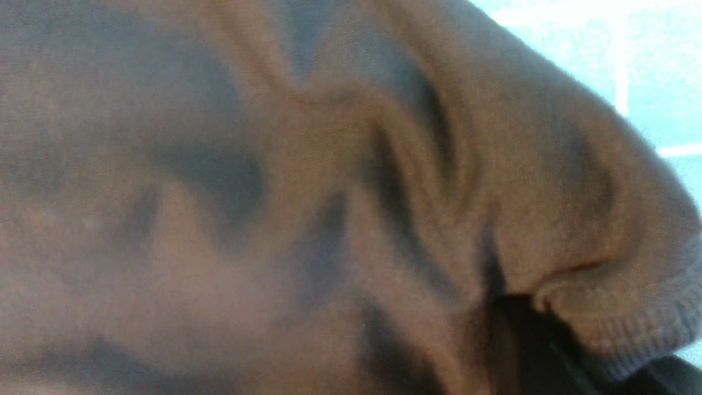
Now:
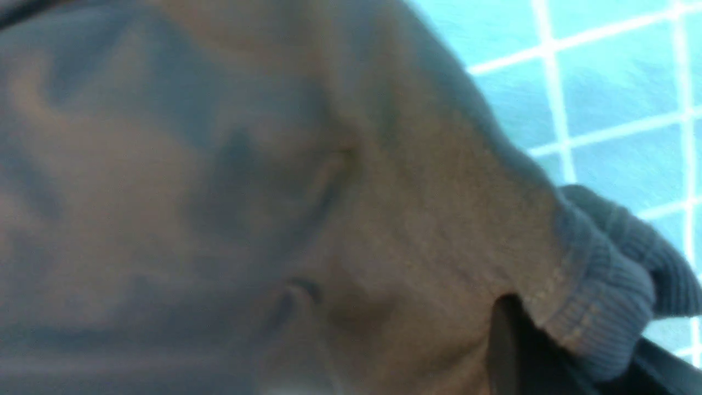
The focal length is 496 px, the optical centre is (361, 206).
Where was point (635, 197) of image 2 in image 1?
out of view
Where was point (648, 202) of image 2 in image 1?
out of view
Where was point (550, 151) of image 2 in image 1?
out of view
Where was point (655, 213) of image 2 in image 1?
out of view
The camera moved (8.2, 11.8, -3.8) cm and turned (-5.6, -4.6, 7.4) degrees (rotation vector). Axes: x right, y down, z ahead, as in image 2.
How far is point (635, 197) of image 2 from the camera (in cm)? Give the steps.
Match in image 1: out of view, so can't triangulate
Depth by eye ≈ 21.0 cm
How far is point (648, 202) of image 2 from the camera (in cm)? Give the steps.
Match in image 1: out of view, so can't triangulate
Depth by eye ≈ 21.1 cm
